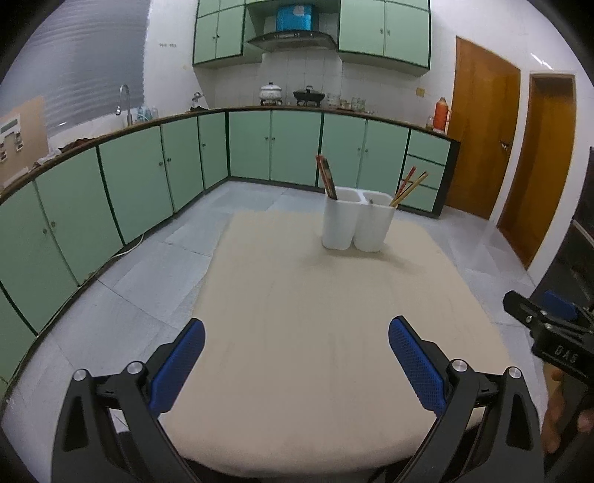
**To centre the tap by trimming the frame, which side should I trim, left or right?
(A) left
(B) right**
B

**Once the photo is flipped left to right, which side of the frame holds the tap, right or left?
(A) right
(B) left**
A

